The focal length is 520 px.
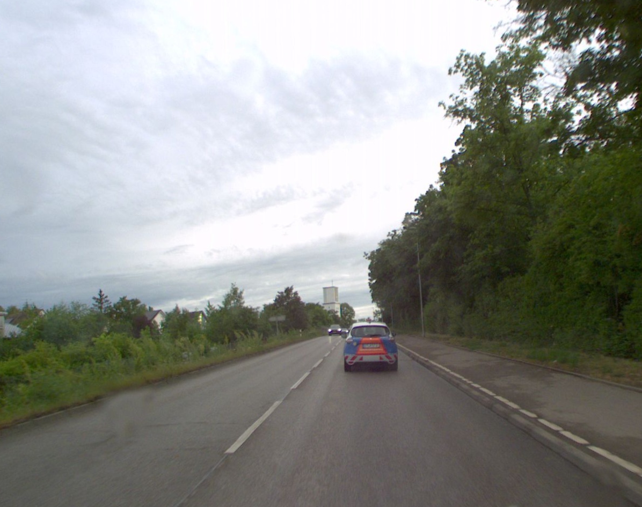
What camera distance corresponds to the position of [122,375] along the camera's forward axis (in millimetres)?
13852

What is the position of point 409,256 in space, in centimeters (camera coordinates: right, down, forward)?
(865, 38, 4994)

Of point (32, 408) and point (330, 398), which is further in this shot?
point (330, 398)

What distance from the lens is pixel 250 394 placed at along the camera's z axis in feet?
36.9

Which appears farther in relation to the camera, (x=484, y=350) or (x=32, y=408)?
(x=484, y=350)

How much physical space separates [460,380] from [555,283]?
707 cm

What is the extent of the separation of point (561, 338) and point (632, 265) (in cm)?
472

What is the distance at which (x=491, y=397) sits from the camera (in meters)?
8.82

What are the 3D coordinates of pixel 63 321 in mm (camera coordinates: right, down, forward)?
(-39050, 10534, 81629)

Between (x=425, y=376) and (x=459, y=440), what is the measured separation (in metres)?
7.40

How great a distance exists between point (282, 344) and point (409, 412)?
2942cm

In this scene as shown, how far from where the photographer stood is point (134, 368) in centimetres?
1539

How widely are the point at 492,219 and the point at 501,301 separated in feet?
11.4

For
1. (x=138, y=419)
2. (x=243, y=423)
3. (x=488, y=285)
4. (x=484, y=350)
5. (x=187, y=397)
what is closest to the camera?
(x=243, y=423)

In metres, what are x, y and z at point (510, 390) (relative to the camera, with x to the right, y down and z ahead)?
(3.60, 2.56, 9.40)

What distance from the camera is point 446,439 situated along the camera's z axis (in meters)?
6.23

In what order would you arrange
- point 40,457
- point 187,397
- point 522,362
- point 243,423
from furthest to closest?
point 522,362 > point 187,397 > point 243,423 > point 40,457

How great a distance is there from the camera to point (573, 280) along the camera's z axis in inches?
603

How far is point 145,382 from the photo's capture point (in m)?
13.4

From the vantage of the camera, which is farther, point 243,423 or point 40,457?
point 243,423

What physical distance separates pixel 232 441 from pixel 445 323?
33.5 meters

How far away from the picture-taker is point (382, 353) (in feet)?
50.0

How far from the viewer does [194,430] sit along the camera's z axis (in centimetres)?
746
